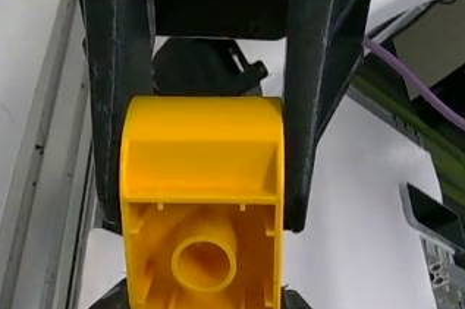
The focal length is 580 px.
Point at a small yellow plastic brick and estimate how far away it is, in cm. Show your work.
Pixel: (200, 155)
Edges: (123, 229), (282, 229)
Span in the image = 282 - 123 = 159 px
Physical span ≈ 3.2 cm
Depth = focal length · physical span / span in the image = 580 · 3.2 / 159 = 11.7 cm
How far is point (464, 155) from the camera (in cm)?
381.0
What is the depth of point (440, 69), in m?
3.646
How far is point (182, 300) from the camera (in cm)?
12.8
